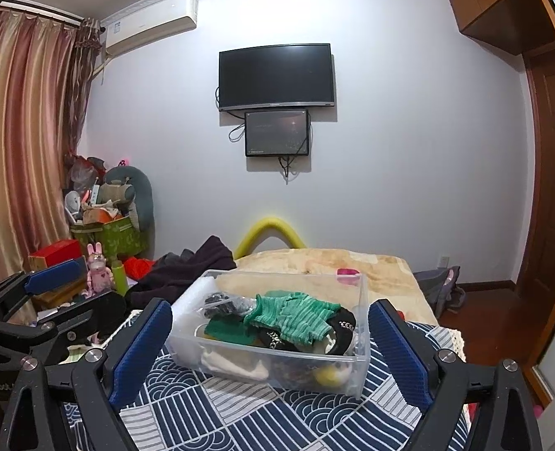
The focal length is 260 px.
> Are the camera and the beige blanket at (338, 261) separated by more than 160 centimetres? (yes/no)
no
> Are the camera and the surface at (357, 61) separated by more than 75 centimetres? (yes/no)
yes
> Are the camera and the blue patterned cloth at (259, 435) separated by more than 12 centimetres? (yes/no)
yes
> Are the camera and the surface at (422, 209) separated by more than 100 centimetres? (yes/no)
yes
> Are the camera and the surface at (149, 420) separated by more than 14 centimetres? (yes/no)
yes
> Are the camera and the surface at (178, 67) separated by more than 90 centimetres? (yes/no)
yes
